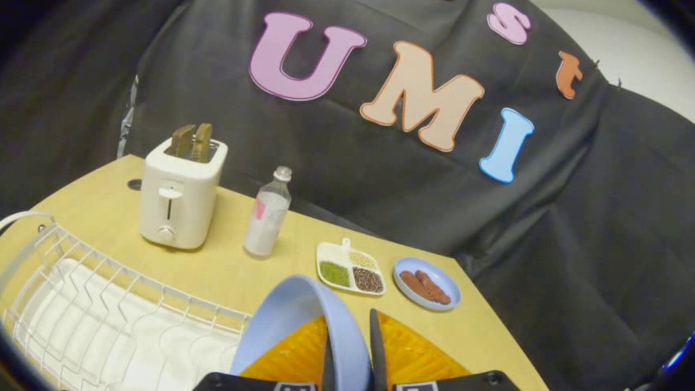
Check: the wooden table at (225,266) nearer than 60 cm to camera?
yep

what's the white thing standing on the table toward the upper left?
it's a toaster.

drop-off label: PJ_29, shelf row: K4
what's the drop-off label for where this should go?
the drop-off label is PJ_29.

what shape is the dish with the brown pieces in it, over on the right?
it's round.

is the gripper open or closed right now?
it's closed on the rim of a light blue dish.

